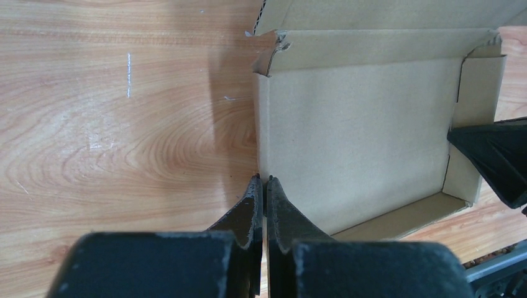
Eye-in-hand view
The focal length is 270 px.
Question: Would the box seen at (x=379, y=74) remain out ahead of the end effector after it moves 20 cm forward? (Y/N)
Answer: N

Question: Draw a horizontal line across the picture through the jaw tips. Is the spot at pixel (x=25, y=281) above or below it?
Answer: below

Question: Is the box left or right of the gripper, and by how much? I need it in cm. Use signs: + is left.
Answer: -8

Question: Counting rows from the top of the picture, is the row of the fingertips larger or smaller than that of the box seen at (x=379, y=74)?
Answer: larger

